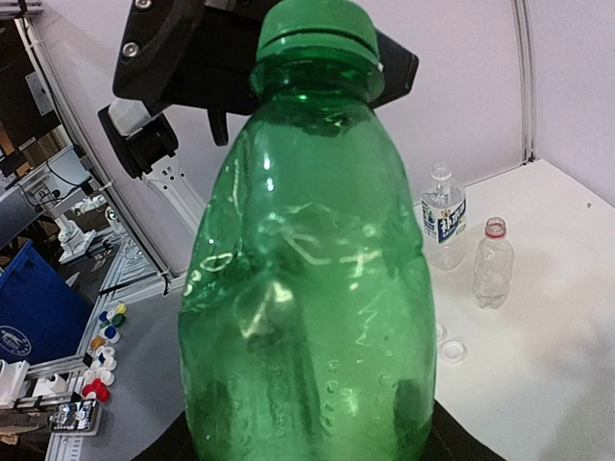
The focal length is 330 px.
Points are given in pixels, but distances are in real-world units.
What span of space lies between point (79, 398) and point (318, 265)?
2.500 feet

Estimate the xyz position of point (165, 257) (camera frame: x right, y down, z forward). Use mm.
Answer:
(-358, 71, 767)

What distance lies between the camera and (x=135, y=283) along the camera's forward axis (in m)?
0.84

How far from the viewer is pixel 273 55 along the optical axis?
63 mm

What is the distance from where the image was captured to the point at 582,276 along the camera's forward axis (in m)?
0.42

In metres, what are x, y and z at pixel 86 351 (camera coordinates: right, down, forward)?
(-0.564, 0.310, 0.657)

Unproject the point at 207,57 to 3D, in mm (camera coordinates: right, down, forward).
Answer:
(-48, -82, 136)

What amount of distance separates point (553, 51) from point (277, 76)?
81.1 cm

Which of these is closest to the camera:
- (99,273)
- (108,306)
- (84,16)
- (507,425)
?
(507,425)

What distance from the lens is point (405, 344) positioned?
0.05 meters

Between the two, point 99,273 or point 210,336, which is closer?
point 210,336

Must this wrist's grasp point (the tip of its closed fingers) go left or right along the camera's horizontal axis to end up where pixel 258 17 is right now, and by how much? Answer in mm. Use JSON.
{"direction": "left", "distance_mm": 25}

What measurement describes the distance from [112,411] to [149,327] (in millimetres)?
218

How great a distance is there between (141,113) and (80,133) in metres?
0.34

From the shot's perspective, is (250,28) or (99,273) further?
(99,273)

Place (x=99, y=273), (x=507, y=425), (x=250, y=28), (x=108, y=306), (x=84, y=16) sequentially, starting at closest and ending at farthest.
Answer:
(x=250, y=28) < (x=507, y=425) < (x=84, y=16) < (x=108, y=306) < (x=99, y=273)

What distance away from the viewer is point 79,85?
51.7cm

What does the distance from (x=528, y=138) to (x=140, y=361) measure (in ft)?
3.59

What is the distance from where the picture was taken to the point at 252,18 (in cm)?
13.3

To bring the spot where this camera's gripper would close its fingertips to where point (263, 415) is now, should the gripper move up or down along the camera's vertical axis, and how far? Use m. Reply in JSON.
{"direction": "up", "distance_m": 0.022}

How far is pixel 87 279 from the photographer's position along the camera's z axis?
40.89 inches

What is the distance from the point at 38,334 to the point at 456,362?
48.39 inches

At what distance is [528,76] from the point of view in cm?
62.6

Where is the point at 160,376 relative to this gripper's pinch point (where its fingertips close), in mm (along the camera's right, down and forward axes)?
(-288, 233, 454)

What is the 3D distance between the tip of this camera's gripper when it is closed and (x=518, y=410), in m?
0.39

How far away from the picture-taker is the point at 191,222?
488 millimetres

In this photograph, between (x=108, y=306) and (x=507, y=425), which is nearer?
(x=507, y=425)
